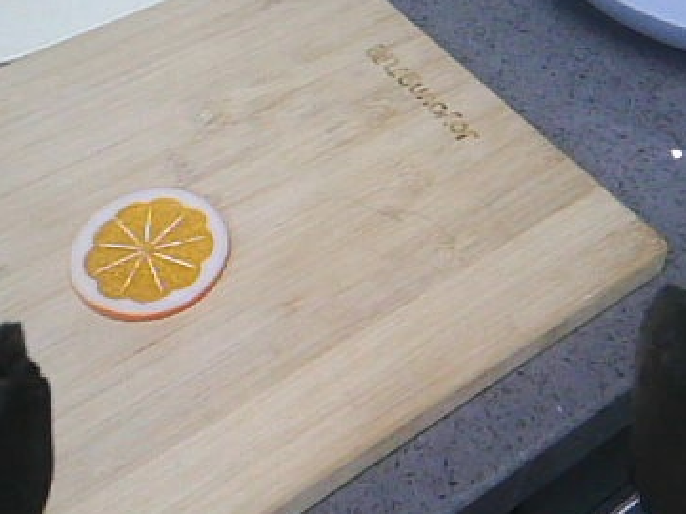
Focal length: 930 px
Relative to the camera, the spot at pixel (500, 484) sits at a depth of 30.5 cm.
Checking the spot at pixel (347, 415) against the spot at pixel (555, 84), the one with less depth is the spot at pixel (347, 415).
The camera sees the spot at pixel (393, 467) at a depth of 30.7 cm.
